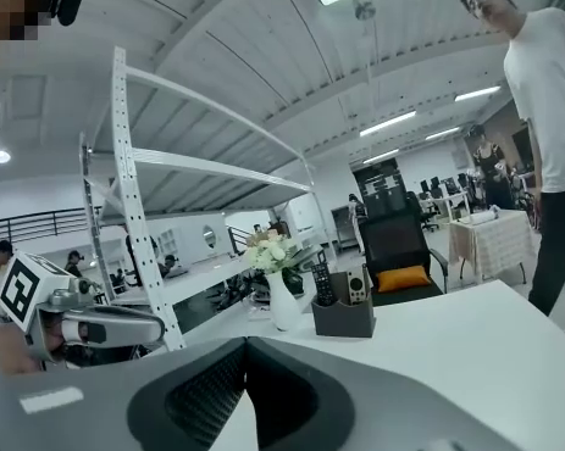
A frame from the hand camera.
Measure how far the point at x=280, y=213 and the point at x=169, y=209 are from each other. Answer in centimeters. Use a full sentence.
Between the point at x=280, y=213 and the point at x=169, y=209, the distance is 151.4 centimeters.

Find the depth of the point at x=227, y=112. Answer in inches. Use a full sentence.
Along the camera's viewing axis, the point at x=227, y=112 is 39.5 inches out.

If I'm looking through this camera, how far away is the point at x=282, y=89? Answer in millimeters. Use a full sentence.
In camera coordinates, the point at x=282, y=89 has a depth of 2301 millimeters.

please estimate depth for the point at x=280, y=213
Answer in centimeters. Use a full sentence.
The camera is separated from the point at x=280, y=213 by 240.3 centimeters.

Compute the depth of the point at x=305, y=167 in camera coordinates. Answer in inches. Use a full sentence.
The distance between the lens and the point at x=305, y=167 is 87.4 inches.

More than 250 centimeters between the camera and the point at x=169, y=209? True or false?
False.

